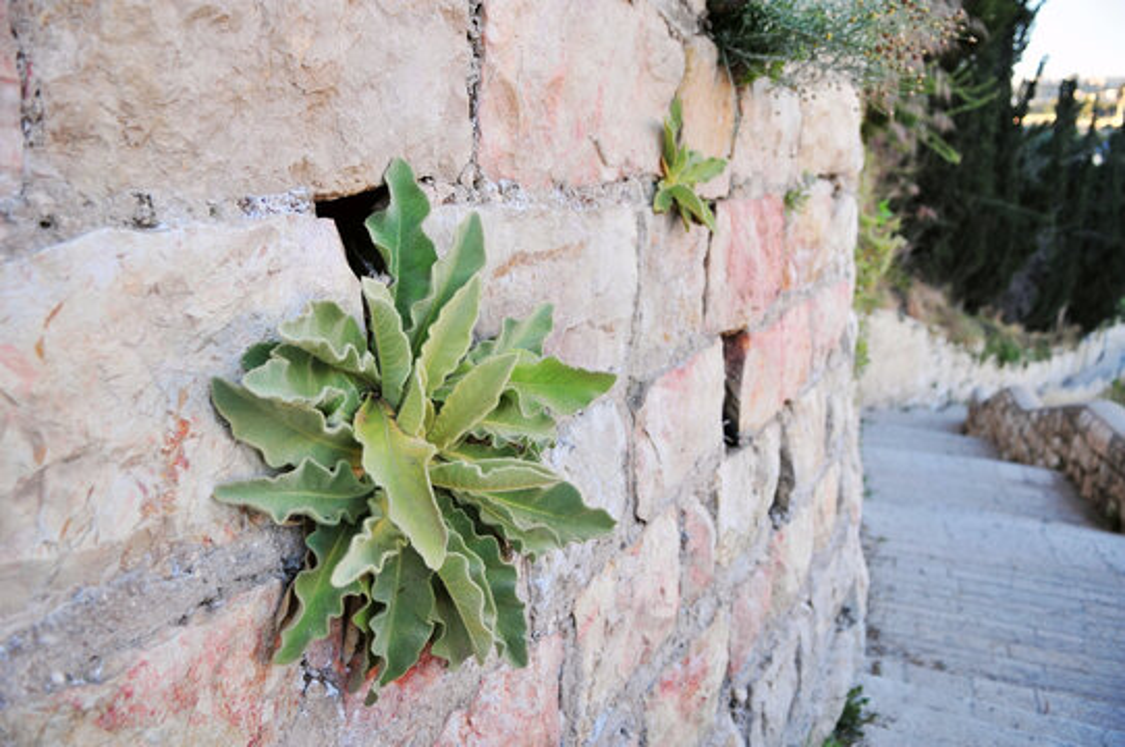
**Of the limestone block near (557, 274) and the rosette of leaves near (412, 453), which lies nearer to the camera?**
rosette of leaves

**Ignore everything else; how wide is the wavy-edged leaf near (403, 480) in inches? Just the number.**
1.7

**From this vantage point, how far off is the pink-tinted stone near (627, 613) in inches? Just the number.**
48.2

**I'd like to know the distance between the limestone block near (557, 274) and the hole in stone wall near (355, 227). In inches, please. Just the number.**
8.4

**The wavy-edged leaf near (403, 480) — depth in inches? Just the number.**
32.2

